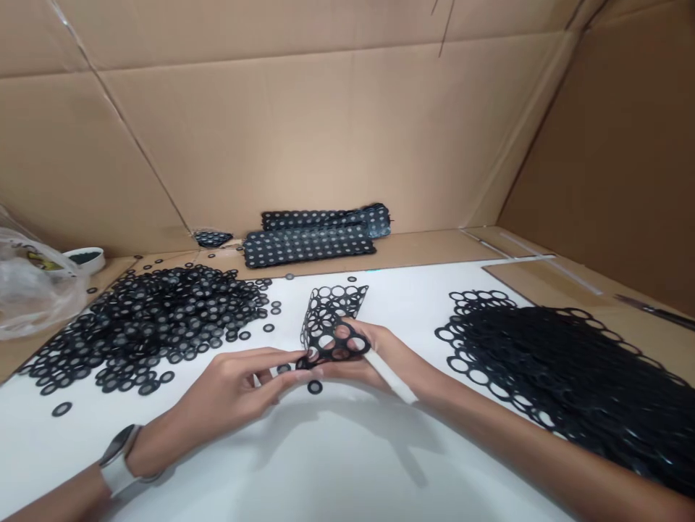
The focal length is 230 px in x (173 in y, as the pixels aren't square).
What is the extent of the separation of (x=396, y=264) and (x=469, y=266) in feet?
0.501

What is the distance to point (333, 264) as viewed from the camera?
1.721ft

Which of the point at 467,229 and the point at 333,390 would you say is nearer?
the point at 333,390

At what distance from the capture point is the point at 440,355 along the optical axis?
350 millimetres

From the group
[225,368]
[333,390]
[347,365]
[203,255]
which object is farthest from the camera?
[203,255]

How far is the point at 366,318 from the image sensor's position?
1.332 feet

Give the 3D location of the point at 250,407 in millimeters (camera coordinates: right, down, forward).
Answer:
(-92, 186, 206)

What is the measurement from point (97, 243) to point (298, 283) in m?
0.543

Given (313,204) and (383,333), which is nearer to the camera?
(383,333)

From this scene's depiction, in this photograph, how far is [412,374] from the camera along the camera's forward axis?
24.5 cm

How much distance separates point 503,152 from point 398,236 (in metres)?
0.299

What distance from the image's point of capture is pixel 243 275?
47.5cm

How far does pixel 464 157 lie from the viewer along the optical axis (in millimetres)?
548

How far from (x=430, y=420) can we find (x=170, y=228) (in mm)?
660

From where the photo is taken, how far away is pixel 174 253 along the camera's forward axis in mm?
527

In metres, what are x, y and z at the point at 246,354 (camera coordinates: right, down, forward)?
(-0.110, 0.136, 0.235)

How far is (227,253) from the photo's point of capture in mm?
554

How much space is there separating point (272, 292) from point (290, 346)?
14.7cm

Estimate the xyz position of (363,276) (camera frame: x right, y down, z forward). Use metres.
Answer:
(0.032, 0.045, 0.504)

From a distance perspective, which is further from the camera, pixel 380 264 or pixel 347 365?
pixel 380 264

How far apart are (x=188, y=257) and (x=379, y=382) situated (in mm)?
549

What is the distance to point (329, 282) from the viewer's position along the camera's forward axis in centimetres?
48.0

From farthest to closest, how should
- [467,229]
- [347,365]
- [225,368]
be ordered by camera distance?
[467,229] → [347,365] → [225,368]
